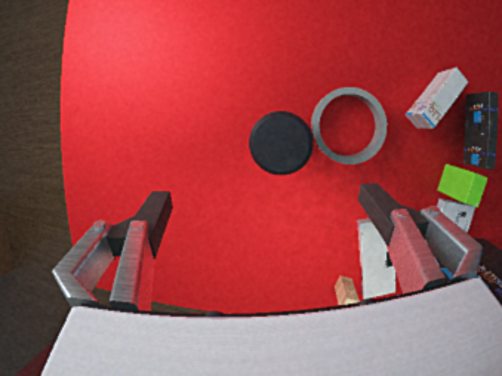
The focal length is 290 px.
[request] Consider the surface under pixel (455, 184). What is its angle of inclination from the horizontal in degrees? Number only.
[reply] 90
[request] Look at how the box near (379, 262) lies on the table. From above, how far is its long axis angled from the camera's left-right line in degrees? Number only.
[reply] 79
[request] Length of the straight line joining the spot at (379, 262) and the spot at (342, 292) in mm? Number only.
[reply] 65
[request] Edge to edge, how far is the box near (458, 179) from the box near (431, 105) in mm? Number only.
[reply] 69
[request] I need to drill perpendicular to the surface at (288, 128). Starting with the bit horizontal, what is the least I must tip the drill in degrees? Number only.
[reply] 90
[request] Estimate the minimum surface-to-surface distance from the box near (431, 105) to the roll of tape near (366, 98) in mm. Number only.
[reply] 36
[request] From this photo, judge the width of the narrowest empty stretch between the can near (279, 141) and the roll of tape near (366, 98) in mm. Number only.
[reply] 9
